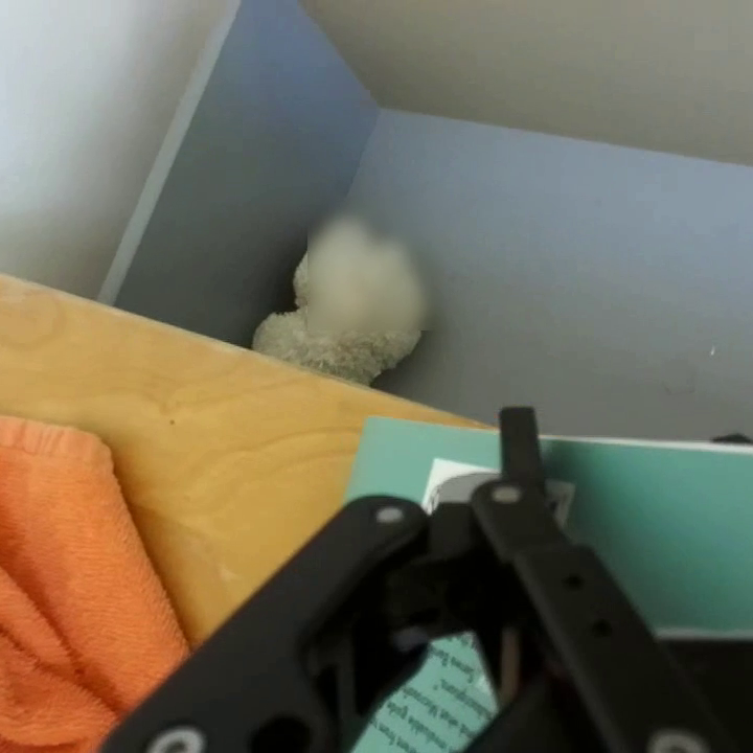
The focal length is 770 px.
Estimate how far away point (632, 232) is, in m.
0.492
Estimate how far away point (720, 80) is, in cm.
40.2
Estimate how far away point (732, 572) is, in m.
0.133
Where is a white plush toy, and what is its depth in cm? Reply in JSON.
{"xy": [348, 333], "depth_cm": 46.2}
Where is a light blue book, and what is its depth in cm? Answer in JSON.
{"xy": [692, 495], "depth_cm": 14.2}
